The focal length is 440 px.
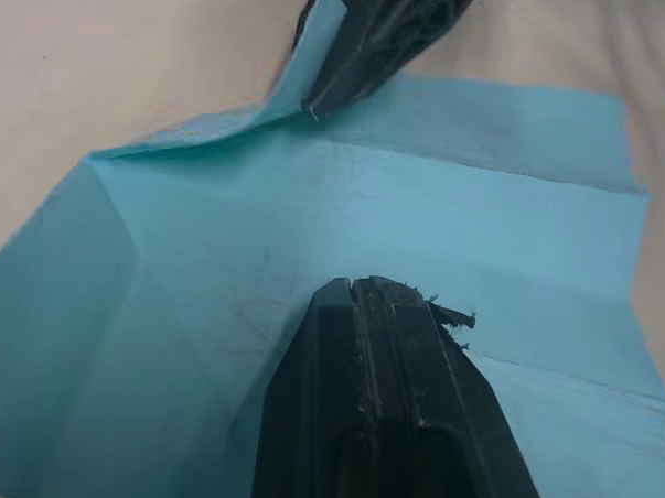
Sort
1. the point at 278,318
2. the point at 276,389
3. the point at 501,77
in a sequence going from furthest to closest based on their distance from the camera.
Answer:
the point at 501,77 → the point at 278,318 → the point at 276,389

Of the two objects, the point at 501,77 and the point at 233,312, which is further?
the point at 501,77

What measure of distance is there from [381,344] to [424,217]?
0.054m

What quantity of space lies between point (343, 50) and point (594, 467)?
10.5 cm

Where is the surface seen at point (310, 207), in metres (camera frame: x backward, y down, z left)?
(-0.110, -0.010, 0.006)

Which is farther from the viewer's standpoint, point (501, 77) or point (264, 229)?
point (501, 77)

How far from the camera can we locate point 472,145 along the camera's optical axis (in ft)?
0.403

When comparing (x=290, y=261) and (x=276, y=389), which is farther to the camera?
(x=290, y=261)

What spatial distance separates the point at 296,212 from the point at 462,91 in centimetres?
7.0

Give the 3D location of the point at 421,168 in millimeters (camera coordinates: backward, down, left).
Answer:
(-117, -22, -24)

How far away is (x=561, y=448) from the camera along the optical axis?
8.4 centimetres

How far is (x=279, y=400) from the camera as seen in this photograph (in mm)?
66

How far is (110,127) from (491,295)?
0.343ft

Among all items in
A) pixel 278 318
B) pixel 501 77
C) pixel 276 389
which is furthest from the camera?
pixel 501 77

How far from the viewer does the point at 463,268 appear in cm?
10.7

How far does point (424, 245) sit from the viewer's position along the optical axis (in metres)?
0.110

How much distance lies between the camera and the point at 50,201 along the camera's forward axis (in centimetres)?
9.2

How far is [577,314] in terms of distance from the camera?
101 millimetres

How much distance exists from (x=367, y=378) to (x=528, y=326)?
55mm

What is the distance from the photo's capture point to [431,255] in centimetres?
10.9

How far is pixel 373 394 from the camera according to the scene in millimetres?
58

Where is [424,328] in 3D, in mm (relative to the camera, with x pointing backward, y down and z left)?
(-69, 13, -15)

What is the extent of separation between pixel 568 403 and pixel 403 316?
4.6cm
